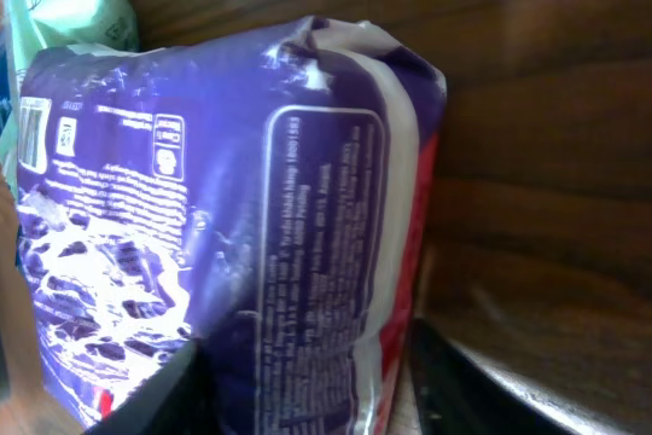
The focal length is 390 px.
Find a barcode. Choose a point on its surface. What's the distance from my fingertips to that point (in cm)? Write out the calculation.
Where the fingertips would meet: at (302, 360), depth ≈ 9.5 cm
Barcode: at (34, 106), depth ≈ 10.5 cm
Ahead = object depth − fingertip depth = 10.5 − 9.5 = 1.0 cm
Right of the fingertips ≈ -7.2 cm
Down from the fingertips ≈ -6.4 cm
Straight-line distance = √(ahead² + right² + down²) = √(1.0² + (-7.2)² + (-6.4)²) = 9.7 cm
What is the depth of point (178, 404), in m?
0.06
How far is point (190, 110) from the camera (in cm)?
7.1
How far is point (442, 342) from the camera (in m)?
0.08
